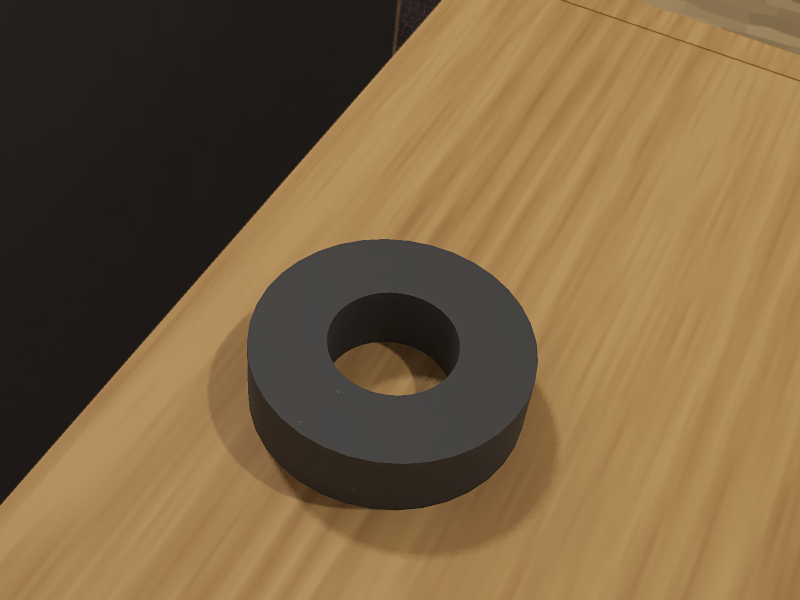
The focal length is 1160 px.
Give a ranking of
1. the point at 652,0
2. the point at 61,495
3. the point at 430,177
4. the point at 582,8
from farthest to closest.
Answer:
the point at 652,0 → the point at 582,8 → the point at 430,177 → the point at 61,495

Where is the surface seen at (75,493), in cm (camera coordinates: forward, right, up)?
(26.3, -7.4, -4.4)

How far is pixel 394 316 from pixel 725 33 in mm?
191

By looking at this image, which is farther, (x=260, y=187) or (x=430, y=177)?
(x=260, y=187)

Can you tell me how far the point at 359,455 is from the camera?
25.4cm

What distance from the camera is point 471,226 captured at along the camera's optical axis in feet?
1.093

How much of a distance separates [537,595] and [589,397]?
0.059 metres

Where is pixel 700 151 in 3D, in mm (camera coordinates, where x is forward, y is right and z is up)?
(365, 95, 47)

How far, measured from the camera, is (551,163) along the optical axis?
1.164 ft

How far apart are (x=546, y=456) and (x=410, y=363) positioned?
4.3 centimetres

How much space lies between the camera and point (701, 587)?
0.261 m

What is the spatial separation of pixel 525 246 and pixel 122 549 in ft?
0.462

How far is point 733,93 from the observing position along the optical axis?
1.269ft

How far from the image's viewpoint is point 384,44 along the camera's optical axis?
129.4 centimetres

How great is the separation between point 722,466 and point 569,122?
132 mm

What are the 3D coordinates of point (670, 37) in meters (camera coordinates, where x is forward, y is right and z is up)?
(0.406, 0.095, 0.092)

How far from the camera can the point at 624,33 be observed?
40.5cm

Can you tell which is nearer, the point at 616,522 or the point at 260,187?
the point at 616,522

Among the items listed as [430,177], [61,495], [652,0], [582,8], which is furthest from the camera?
[652,0]

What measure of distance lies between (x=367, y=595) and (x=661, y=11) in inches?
10.04

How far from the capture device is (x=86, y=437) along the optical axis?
274 mm

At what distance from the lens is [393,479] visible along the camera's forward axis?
0.258 meters
